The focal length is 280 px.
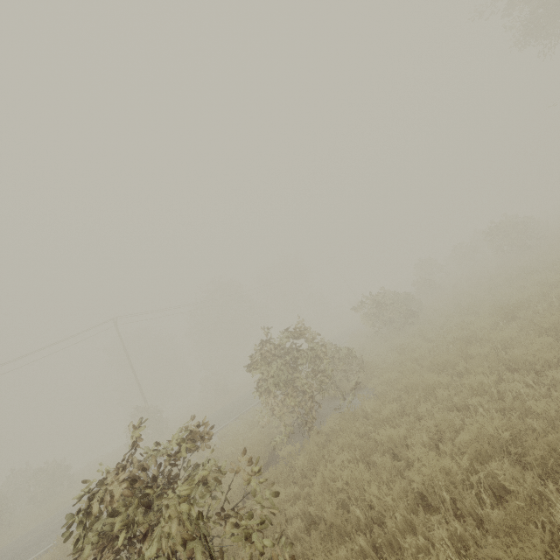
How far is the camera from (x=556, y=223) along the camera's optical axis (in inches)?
1128

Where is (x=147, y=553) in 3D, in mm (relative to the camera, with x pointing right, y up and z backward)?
(-1437, -2964, -3035)

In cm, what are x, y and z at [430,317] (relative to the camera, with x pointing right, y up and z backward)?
(849, -209, -1575)

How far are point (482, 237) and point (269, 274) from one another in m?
35.0

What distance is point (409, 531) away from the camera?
4.00 m

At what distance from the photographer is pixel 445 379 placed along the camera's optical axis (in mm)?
6922

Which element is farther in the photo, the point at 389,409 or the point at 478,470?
the point at 389,409

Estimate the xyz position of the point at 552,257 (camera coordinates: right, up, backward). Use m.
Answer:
(14.27, 1.17, -14.66)

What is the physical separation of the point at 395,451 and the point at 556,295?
8061 mm

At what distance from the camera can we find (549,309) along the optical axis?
8.45 m

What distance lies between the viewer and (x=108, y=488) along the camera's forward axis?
139 inches

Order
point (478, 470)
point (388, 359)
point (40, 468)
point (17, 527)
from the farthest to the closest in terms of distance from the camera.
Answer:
1. point (40, 468)
2. point (17, 527)
3. point (388, 359)
4. point (478, 470)

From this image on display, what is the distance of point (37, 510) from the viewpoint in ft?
65.8

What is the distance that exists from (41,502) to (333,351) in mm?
25545

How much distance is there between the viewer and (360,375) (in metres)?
11.8

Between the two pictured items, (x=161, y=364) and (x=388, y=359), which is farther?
(x=161, y=364)

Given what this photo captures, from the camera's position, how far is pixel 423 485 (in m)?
4.41

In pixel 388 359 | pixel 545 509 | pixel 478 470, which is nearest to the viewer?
pixel 545 509

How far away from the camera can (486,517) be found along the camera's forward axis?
359cm

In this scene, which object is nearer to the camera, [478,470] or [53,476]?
[478,470]
